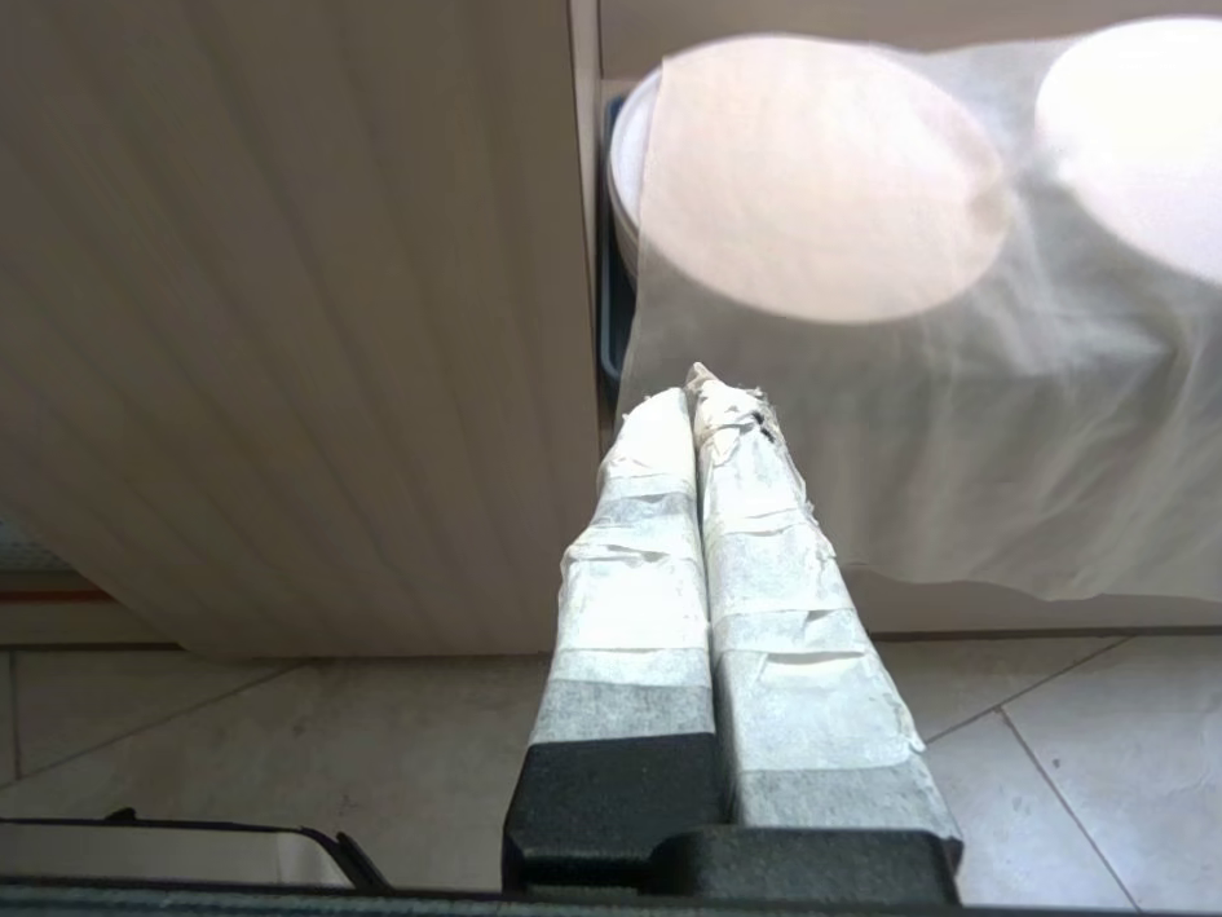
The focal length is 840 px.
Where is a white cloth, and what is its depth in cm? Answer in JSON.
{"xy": [1086, 413], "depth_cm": 48.1}
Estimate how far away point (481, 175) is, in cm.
30.8
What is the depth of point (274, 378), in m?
0.422
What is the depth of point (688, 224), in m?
0.459
